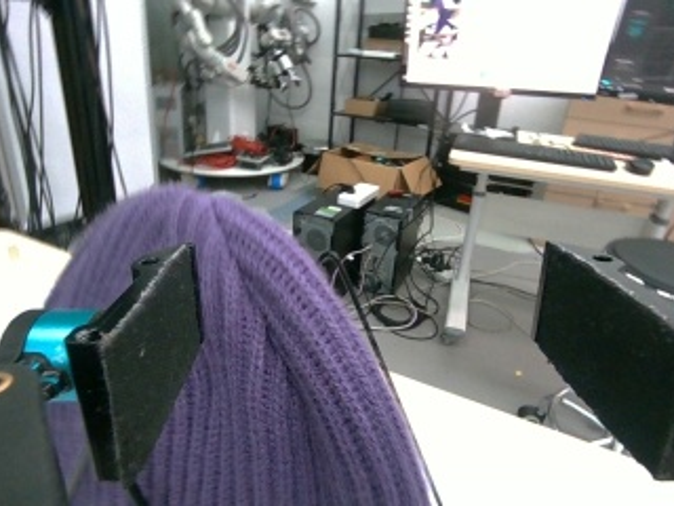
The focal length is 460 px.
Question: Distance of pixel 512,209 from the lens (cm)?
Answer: About 174.0 cm.

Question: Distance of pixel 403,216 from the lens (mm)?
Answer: About 1710 mm.

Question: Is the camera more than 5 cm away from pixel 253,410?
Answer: Yes.

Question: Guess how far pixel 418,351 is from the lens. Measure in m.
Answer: About 1.545 m.

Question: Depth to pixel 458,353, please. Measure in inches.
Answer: About 60.7 in.

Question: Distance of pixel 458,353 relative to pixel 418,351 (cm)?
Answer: About 13.2 cm.

